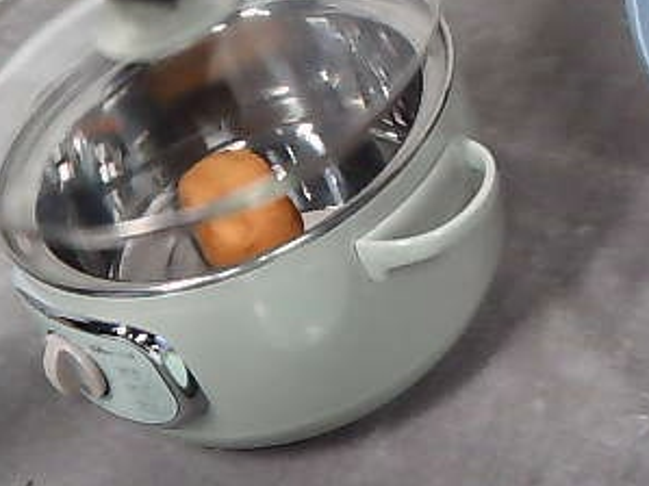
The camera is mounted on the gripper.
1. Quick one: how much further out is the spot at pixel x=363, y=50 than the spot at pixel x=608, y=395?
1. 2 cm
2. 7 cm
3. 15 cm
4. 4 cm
2. 7 cm
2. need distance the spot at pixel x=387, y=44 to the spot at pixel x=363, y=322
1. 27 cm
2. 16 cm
2. 16 cm
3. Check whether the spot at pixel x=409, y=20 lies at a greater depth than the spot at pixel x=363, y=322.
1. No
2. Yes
2. Yes
